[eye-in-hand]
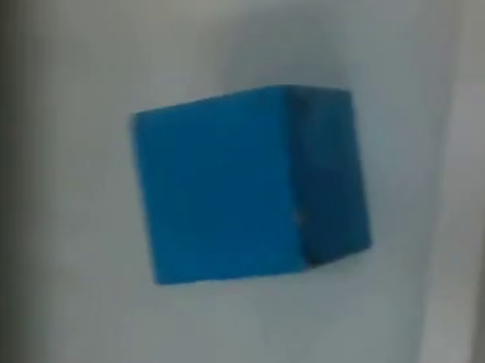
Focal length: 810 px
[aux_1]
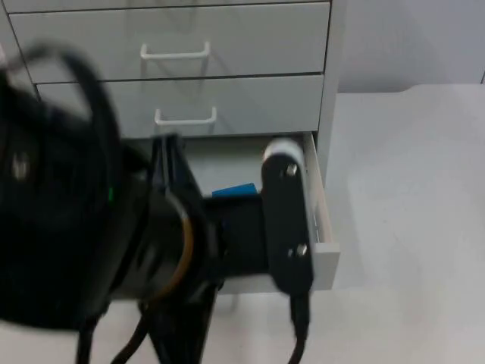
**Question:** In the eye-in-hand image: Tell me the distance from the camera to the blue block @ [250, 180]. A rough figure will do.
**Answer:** about 22 cm

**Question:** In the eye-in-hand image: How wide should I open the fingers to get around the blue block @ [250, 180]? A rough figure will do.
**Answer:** about 7 cm

